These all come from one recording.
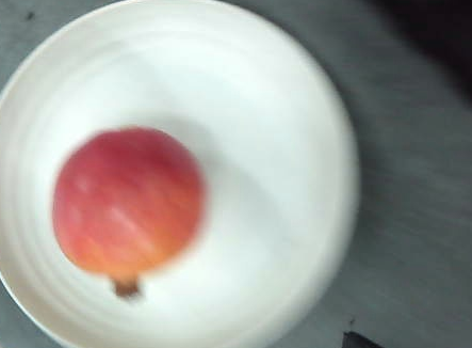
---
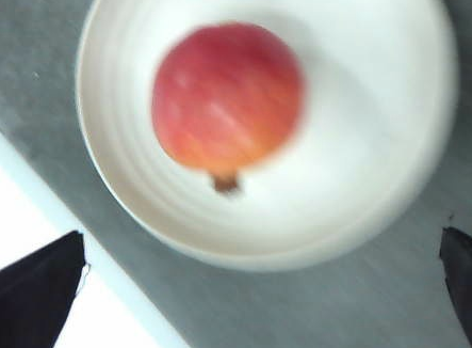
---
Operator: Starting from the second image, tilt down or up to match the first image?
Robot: Up
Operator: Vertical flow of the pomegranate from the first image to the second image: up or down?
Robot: Up
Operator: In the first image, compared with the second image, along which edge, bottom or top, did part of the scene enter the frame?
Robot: Top
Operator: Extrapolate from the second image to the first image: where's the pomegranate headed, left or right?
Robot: Left
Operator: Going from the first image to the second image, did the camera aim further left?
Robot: Yes
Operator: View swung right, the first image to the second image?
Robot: No
